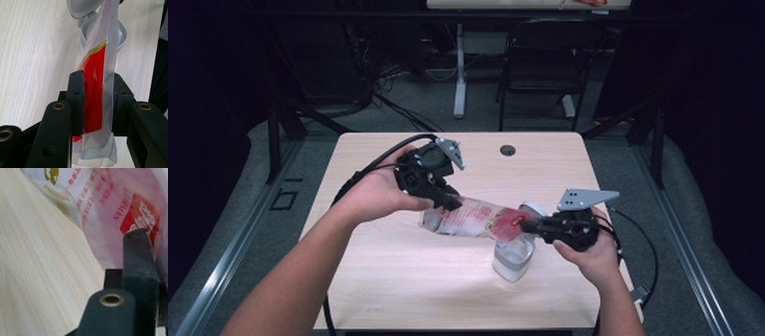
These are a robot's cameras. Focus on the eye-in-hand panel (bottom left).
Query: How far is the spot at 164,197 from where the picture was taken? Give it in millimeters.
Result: 86 millimeters
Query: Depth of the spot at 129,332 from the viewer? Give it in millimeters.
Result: 61 millimeters
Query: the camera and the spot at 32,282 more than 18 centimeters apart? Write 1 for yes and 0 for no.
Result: 1
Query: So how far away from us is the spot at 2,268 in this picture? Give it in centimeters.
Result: 37.5 centimeters
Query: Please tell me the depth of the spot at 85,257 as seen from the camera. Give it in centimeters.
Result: 35.2 centimeters
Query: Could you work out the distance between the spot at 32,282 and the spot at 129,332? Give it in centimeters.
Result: 29.7 centimeters
